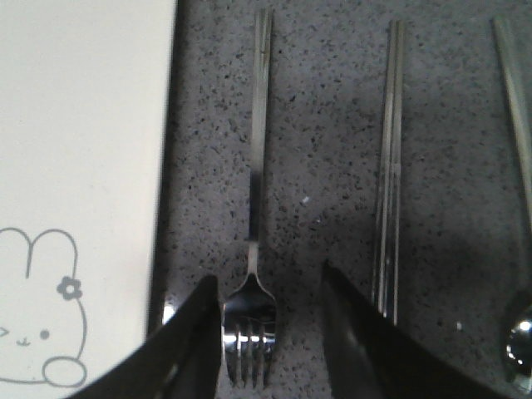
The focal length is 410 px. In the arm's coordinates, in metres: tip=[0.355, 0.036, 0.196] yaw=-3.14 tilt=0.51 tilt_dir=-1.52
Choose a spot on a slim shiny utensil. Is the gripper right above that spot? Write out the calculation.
Slim shiny utensil: pixel (385, 291)
Spot straight below the gripper: (277, 282)
Error right in the image ≈ 0.051 m
Error up in the image ≈ -0.005 m
Image right, in the arm's axes = (cos(yaw), sin(yaw)) = (cos(-3.14), sin(-3.14)) = (-1.000, -0.002)
Image up, in the arm's axes = (-sin(yaw), cos(yaw)) = (0.002, -1.000)
Move = error right * image right + error up * image up = 0.051 * (-1.000, -0.002) + (-0.005) * (0.002, -1.000) = (-0.051, 0.005) m
New position = tip + move = (0.355, 0.036) + (-0.051, 0.005) = (0.304, 0.041) m
Length of the move = sqrt((-0.051)^2 + 0.005^2) = 0.051 m
Lined up (within 0.02 m)? 0.051 >= 0.02, so no
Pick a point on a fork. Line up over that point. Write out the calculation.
Fork: pixel (248, 324)
Spot straight below the gripper: (277, 282)
Error right in the image ≈ -0.013 m
Error up in the image ≈ -0.017 m
Image right, in the arm's axes = (cos(yaw), sin(yaw)) = (cos(-3.14), sin(-3.14)) = (-1.000, -0.002)
Image up, in the arm's axes = (-sin(yaw), cos(yaw)) = (0.002, -1.000)
Move = error right * image right + error up * image up = -0.013 * (-1.000, -0.002) + (-0.017) * (0.002, -1.000) = (0.013, 0.017) m
New position = tip + move = (0.355, 0.036) + (0.013, 0.017) = (0.368, 0.053) m
Length of the move = sqrt(0.013^2 + 0.017^2) = 0.021 m
Lined up before moving (within 0.02 m)? 0.021 >= 0.02, so no
